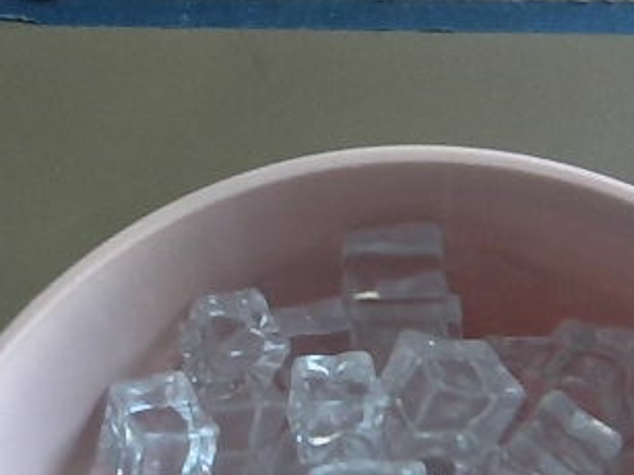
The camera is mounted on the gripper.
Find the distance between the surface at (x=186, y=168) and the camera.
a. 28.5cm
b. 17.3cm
a. 28.5cm
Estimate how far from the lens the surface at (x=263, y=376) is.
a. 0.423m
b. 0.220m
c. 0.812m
b. 0.220m
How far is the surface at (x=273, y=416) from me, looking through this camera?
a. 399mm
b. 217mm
b. 217mm
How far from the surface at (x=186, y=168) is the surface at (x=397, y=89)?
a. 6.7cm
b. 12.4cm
a. 6.7cm
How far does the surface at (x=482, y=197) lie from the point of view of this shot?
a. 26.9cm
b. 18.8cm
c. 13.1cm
b. 18.8cm
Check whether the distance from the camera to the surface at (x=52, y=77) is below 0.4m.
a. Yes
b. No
a. Yes
